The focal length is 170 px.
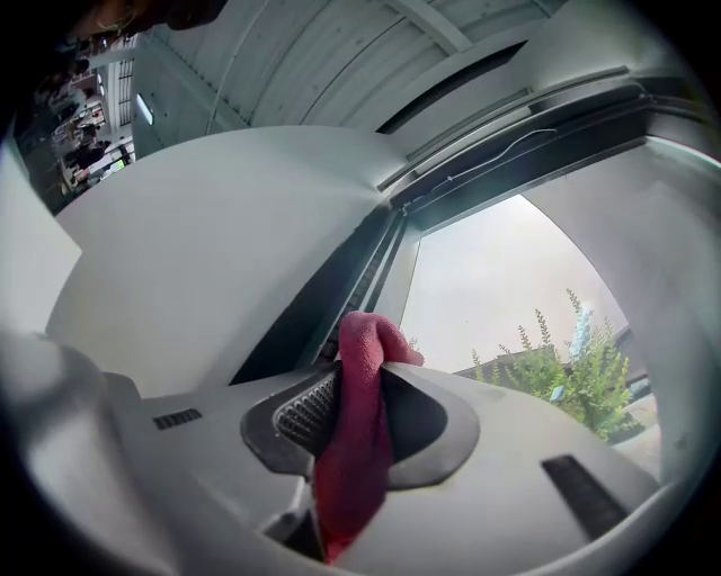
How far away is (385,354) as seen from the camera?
10.9cm

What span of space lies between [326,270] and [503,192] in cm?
38.1

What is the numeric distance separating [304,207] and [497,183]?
353mm

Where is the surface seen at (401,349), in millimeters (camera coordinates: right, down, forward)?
(26, 45, 108)

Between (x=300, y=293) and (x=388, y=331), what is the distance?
115mm

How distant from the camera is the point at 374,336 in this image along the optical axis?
0.358ft

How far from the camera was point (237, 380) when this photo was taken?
0.368 ft

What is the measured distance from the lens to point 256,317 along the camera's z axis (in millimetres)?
143

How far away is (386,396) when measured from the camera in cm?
9.6

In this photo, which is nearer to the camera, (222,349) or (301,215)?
(222,349)

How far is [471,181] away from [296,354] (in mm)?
382

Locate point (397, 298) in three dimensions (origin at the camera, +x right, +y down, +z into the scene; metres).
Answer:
(0.047, 0.023, 0.233)

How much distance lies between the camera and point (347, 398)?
97mm

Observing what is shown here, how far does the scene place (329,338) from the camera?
0.468 feet

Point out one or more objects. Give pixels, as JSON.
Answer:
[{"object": "cloth", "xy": [358, 451]}]

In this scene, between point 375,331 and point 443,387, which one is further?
point 375,331

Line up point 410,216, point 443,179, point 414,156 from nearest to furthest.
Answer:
point 443,179 < point 410,216 < point 414,156

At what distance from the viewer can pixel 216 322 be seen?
0.116 meters
